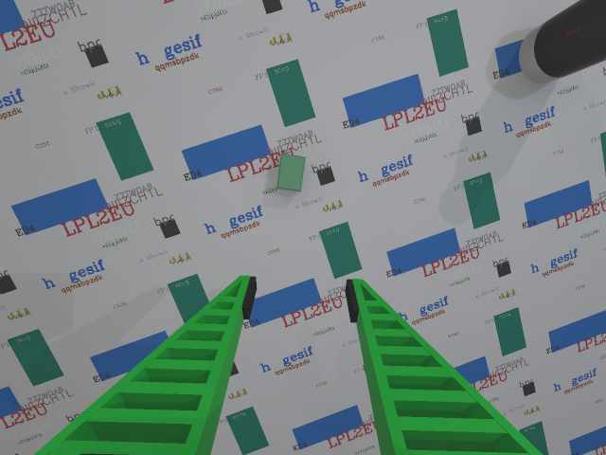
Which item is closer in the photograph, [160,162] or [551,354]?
[160,162]

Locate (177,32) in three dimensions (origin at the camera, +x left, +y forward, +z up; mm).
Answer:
(104, 218, 161)

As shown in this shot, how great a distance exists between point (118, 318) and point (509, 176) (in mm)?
402

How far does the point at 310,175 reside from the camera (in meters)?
0.245

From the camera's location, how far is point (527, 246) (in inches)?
10.88

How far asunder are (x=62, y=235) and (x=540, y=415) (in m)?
0.537

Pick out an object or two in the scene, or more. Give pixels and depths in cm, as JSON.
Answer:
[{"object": "block", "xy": [291, 172], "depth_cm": 22.4}]

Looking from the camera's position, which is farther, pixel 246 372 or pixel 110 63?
pixel 246 372

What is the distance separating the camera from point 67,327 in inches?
9.58

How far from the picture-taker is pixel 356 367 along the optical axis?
0.909 feet

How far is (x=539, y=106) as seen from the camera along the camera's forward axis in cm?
25.6

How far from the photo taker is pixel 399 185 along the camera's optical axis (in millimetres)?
254

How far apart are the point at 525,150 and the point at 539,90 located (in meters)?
0.056

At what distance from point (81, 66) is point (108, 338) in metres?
0.237

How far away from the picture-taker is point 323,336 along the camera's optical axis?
269 millimetres

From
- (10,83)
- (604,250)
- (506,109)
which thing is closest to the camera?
(10,83)

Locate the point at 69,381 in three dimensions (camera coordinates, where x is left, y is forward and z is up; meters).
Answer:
(0.221, 0.251, -0.146)

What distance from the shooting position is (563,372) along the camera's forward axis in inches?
11.93
